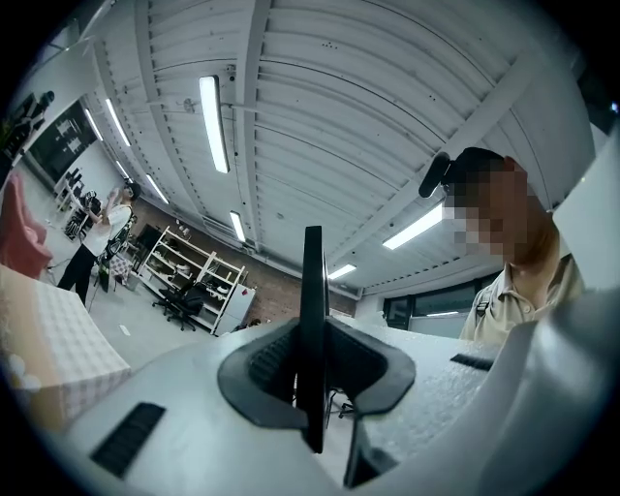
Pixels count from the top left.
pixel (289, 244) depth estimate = 390 centimetres
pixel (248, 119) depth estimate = 123 centimetres
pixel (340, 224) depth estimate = 253 centimetres
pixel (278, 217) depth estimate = 297 centimetres
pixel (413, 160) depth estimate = 122 centimetres
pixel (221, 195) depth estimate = 292 centimetres
